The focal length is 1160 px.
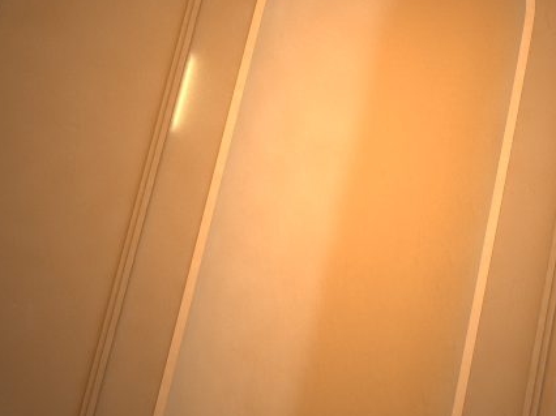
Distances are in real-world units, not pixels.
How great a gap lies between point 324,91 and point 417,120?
0.37 meters

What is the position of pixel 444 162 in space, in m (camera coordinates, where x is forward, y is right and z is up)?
(4.21, 0.61, 0.17)

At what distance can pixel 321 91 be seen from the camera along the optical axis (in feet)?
14.2

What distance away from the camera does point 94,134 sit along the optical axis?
155 inches

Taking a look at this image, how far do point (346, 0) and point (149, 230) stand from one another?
1.21m

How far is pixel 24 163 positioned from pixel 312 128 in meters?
1.06

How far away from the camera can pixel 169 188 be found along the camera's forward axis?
390 centimetres

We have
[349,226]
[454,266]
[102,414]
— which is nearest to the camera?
[102,414]

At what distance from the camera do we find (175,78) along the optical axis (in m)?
3.95

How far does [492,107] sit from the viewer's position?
4077 millimetres

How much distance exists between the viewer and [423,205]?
422cm

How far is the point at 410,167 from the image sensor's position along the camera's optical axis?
428 cm

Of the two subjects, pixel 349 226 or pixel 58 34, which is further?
pixel 349 226

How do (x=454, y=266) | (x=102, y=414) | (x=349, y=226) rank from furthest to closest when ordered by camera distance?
(x=349, y=226)
(x=454, y=266)
(x=102, y=414)

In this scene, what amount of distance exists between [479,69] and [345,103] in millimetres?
523

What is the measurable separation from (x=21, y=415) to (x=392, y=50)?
6.20ft

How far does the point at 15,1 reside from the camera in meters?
3.96

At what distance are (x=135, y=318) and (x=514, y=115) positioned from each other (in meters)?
1.41

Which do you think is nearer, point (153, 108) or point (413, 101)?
point (153, 108)

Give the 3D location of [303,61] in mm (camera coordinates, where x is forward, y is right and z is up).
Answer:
(4297, 96, 545)

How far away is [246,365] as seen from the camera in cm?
412

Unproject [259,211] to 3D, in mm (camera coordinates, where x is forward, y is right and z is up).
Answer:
(4163, -66, -13)

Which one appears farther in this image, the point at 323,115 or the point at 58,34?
the point at 323,115
